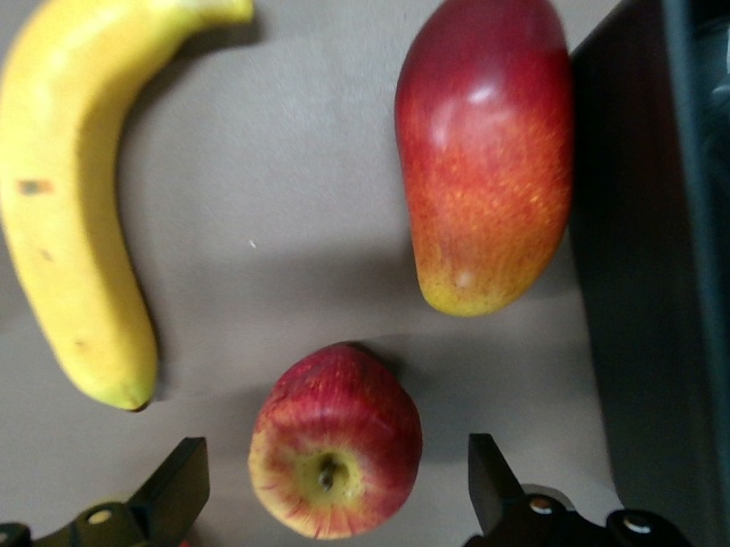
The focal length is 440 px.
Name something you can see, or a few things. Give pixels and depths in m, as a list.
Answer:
- apple [333, 442]: 0.162 m

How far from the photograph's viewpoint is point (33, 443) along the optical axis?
0.774 ft

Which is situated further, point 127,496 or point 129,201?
point 127,496

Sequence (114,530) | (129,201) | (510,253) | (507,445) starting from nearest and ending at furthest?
(114,530) → (510,253) → (129,201) → (507,445)

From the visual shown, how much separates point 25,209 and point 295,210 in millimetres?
105

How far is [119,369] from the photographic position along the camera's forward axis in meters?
0.191

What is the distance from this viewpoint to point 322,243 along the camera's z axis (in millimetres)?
206

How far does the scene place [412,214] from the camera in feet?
0.562

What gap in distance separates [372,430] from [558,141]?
0.386 feet

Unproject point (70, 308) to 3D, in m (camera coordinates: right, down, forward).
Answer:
(-0.123, 0.012, 0.181)

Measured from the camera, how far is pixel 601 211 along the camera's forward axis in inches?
6.21

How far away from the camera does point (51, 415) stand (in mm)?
232

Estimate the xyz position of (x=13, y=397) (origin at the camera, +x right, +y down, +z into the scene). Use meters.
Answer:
(-0.187, 0.062, 0.230)

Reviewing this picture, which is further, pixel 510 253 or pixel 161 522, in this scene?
pixel 510 253

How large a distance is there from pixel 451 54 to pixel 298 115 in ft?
0.257

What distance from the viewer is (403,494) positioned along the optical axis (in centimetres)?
16.8

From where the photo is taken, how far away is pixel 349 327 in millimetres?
214

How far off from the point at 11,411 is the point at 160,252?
0.408 feet
